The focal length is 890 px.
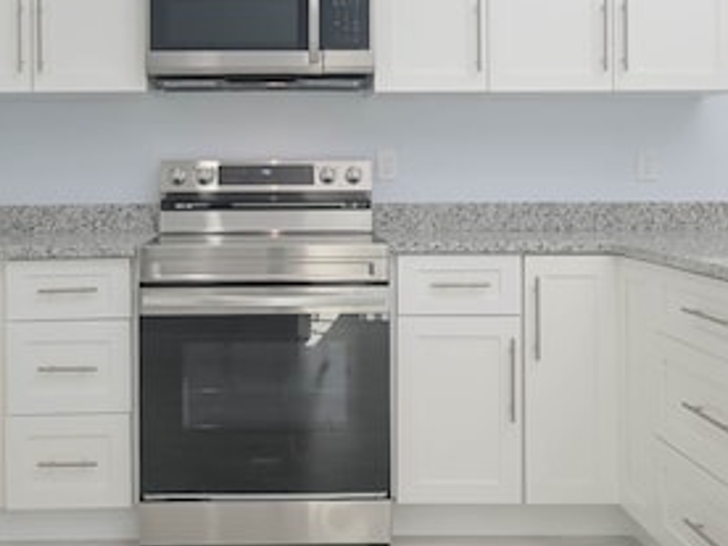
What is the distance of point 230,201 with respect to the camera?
3.32 m

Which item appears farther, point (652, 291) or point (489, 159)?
point (489, 159)

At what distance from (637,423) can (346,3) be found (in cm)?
162

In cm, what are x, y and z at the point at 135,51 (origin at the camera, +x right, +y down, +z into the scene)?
(-80, -77, 298)

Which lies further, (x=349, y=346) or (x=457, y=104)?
(x=457, y=104)

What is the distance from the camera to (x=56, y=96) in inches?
124

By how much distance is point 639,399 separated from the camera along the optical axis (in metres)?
2.86

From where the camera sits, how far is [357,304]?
2.86m

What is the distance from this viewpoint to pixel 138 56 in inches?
117

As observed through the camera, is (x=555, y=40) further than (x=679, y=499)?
Yes

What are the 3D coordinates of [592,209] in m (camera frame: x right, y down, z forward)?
(0.86, -0.25, 3.47)

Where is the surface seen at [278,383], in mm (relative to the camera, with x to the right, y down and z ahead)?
(-276, 341, 2858)

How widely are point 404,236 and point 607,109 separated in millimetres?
926

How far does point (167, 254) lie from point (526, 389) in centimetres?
123

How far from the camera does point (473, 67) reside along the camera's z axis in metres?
3.08

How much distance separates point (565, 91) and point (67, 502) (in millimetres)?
2146

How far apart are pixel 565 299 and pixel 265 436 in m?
1.05

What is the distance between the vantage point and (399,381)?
2.95 metres

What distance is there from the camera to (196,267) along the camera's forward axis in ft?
9.24

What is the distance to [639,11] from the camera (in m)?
3.10

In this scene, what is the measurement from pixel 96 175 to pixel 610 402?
6.54ft
